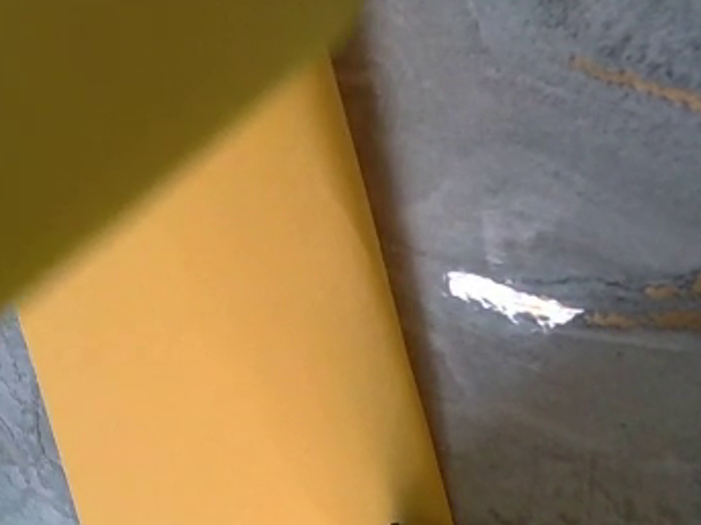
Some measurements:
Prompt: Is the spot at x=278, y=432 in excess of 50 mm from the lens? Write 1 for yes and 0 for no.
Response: 1

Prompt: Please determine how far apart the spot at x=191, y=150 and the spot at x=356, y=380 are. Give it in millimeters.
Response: 46 mm

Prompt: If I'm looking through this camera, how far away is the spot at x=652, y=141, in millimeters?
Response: 61 mm

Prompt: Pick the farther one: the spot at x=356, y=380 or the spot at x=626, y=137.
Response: the spot at x=356, y=380

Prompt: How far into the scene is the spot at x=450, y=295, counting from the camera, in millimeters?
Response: 79 mm

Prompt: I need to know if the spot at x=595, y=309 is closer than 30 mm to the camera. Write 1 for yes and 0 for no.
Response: 0

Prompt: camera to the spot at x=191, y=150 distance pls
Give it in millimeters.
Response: 51 mm

